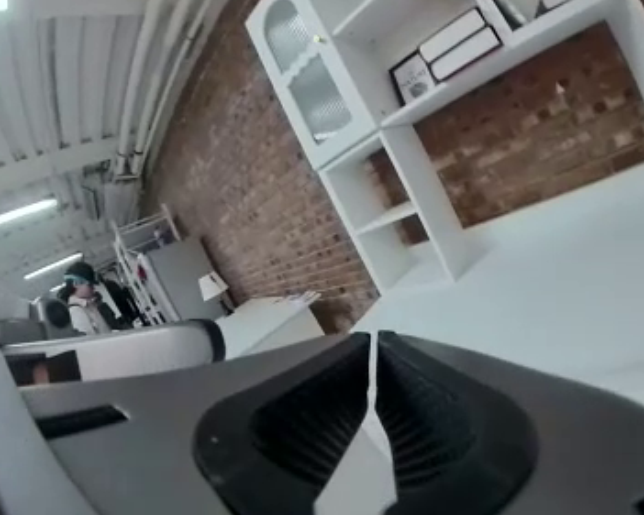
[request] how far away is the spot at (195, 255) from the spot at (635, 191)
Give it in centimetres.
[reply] Approx. 299.6cm.
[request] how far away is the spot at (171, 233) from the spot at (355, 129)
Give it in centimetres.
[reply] Approx. 296.8cm.
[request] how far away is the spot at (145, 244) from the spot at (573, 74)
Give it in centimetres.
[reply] Approx. 357.2cm.
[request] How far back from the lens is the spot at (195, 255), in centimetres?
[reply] Approx. 262.2cm.
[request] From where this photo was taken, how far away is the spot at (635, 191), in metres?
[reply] Approx. 0.453m.
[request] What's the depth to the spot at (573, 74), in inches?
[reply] Approx. 18.9in.
